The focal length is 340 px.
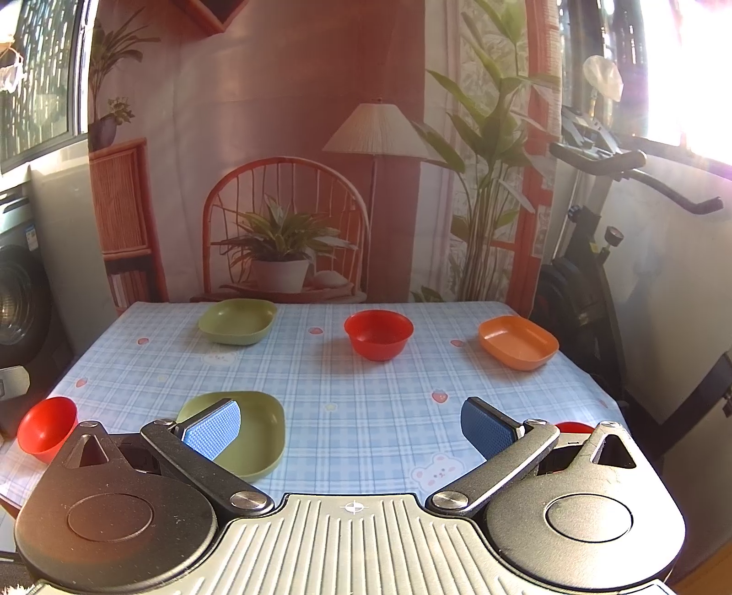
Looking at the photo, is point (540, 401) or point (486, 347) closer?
point (540, 401)

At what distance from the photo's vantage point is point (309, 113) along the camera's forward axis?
2.233 ft

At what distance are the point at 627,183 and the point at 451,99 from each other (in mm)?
643

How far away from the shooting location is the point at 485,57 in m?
0.620

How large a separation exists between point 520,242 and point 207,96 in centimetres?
90.8

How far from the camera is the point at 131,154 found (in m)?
0.662

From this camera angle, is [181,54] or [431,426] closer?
[431,426]

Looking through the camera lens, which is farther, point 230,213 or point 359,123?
point 230,213

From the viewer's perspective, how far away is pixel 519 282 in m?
0.933

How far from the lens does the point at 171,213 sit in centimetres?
75.6

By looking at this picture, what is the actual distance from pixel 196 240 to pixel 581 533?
35.80 inches

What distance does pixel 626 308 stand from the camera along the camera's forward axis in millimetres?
862

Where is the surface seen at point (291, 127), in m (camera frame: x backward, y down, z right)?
(-0.694, -0.439, -0.137)

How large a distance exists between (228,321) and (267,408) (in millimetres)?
291

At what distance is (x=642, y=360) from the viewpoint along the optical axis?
0.805 meters

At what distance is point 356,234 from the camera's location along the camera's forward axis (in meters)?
0.839

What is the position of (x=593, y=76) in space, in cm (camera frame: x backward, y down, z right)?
(-67.8, -78.2, 78.5)

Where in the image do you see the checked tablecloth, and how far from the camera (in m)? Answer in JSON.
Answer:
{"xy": [366, 389], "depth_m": 0.535}
